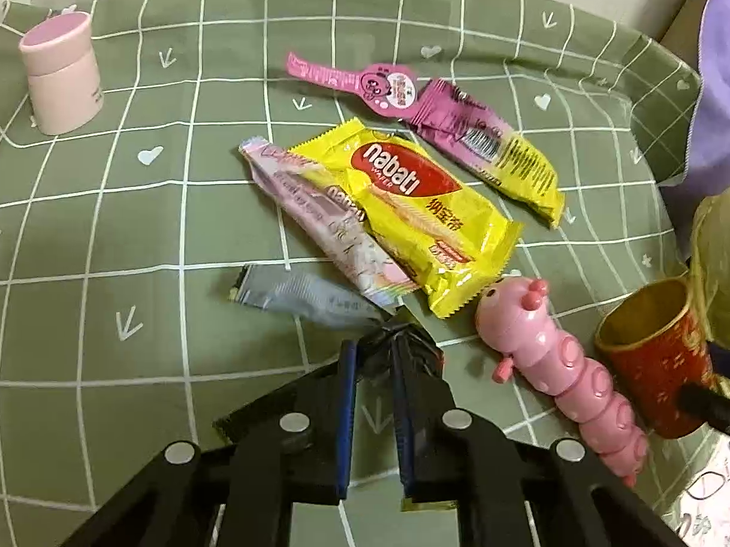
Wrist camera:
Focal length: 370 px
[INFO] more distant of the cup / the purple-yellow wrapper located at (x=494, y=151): purple-yellow wrapper
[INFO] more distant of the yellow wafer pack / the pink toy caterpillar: yellow wafer pack
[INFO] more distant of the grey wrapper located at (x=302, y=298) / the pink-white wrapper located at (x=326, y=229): pink-white wrapper
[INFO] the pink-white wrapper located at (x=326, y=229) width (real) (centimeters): 2.4
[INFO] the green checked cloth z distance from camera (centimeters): 12.8
